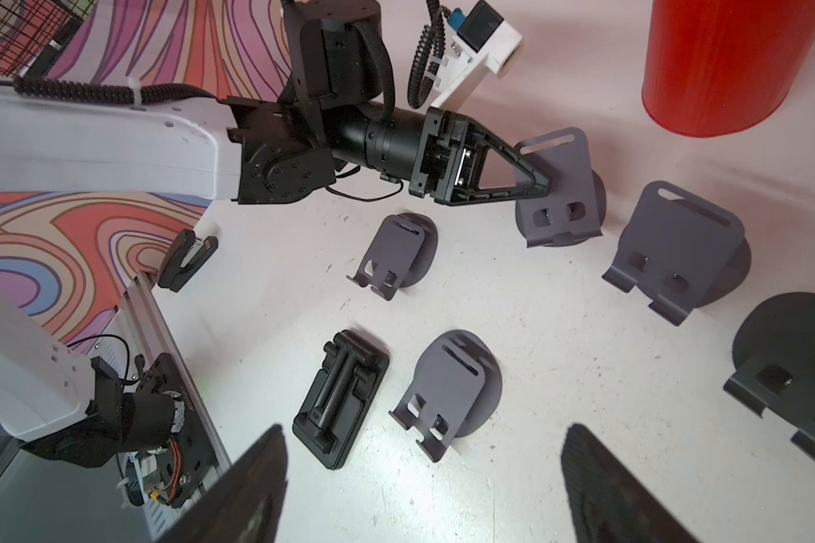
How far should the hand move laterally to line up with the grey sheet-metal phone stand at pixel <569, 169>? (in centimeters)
Just about 11 centimeters to the right.
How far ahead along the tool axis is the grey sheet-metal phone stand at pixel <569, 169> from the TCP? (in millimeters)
It's 223 millimeters.
